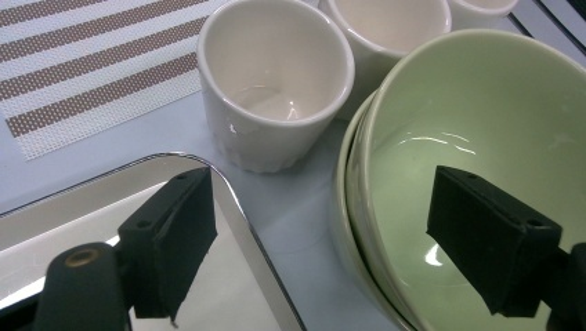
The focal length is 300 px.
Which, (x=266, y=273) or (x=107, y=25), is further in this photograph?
(x=107, y=25)

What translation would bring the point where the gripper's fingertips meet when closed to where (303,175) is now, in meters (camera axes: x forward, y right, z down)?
(0.062, -0.004, -0.001)

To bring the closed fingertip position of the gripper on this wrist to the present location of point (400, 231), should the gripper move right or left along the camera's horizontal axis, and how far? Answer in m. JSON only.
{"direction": "right", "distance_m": 0.043}

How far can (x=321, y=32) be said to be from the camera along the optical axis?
5.24 inches

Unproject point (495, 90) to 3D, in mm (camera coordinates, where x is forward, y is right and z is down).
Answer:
(134, 91, -34)

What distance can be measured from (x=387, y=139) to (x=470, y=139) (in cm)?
4.5

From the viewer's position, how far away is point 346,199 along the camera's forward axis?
10.8 cm

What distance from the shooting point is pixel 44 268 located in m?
0.13

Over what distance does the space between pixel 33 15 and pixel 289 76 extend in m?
0.15

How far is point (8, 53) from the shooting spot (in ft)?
0.54

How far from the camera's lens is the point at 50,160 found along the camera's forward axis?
15.0 centimetres

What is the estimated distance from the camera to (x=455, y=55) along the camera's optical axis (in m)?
0.12

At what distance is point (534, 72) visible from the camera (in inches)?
4.88

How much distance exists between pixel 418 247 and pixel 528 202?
61mm

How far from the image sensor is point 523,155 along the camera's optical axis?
0.481 ft

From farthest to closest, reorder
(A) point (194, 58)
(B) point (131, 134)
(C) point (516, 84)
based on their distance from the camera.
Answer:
(A) point (194, 58) → (B) point (131, 134) → (C) point (516, 84)

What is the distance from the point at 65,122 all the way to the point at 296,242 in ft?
0.45

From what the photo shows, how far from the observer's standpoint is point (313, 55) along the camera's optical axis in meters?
0.14

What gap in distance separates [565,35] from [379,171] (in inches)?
10.61

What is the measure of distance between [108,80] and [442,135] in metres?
0.19

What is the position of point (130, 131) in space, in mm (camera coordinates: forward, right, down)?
(163, -89, -19)

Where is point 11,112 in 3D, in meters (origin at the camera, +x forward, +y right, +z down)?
(0.154, -0.146, -0.027)

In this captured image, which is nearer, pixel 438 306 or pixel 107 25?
pixel 438 306

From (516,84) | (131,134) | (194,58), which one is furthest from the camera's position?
(194,58)

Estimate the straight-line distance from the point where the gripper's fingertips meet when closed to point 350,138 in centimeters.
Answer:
2.2

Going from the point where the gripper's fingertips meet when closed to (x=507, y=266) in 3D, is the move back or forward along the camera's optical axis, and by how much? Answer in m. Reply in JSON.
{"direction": "back", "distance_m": 0.046}
